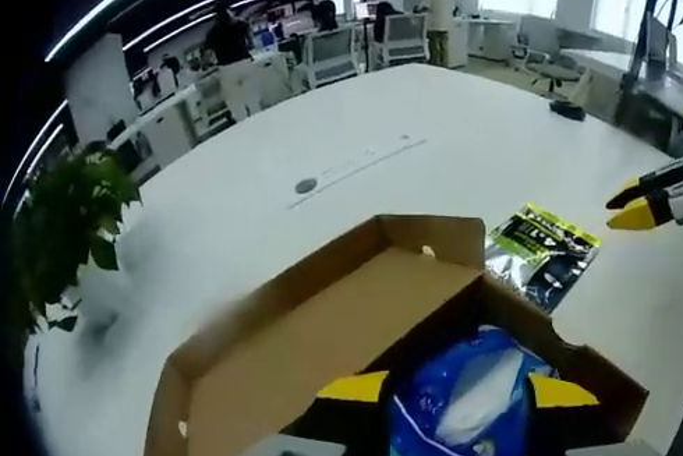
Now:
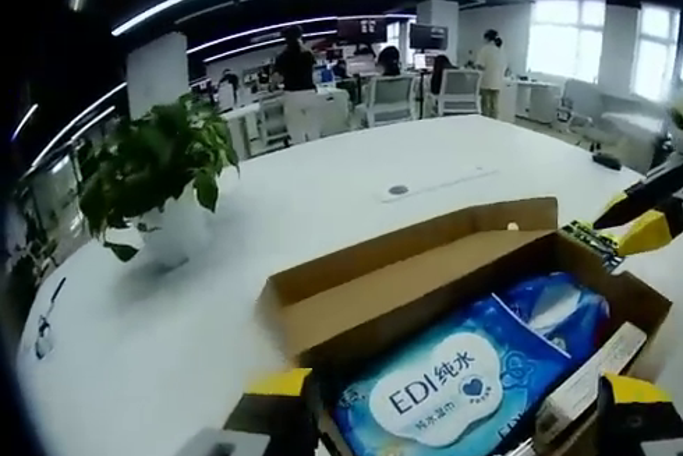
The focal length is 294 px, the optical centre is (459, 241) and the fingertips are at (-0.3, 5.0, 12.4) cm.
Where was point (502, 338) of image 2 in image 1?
[404, 449]
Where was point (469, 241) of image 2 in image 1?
[378, 266]
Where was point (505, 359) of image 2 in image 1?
out of view
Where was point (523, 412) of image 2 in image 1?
out of view
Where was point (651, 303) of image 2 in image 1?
[620, 386]
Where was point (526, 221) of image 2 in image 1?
[444, 246]
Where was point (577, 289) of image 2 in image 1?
[518, 350]
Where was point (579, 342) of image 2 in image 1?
[510, 449]
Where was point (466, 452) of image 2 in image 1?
out of view
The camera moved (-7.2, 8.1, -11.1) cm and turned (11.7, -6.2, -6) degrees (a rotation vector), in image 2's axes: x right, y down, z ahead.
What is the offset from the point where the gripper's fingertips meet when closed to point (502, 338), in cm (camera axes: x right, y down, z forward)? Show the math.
Match in image 1: (404, 449)
Lens distortion: too large to triangulate
Depth by eye ≈ 24.0 cm
Right of the camera ≈ 3.6 cm
Down from the camera ≈ 8.3 cm
From the fingertips = (right, down, depth) − fingertips = (3.6, 8.3, 24.0) − (-0.3, 5.0, 12.4) = (3.9, 3.3, 11.6) cm
Between the fingers? no
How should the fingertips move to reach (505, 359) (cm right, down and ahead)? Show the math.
Match in image 1: out of view, so can't triangulate
Depth by eye ≈ 22.5 cm
Right of the camera ≈ 3.8 cm
Down from the camera ≈ 9.6 cm
From the fingertips = (right, down, depth) − fingertips = (3.8, 9.6, 22.5) − (-0.3, 5.0, 12.4) = (4.1, 4.6, 10.1) cm
Between the fingers? no
